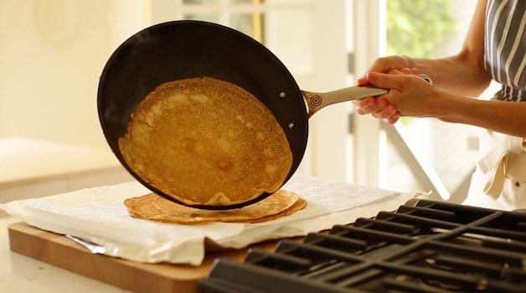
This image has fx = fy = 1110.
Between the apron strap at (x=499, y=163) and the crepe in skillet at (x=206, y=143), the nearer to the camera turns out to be the crepe in skillet.
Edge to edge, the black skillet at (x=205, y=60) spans 0.8 feet.
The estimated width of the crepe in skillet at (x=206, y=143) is 0.7 feet.
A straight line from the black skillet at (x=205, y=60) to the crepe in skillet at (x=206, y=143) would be 0.4 feet long.
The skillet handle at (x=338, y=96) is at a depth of 4.8 feet.
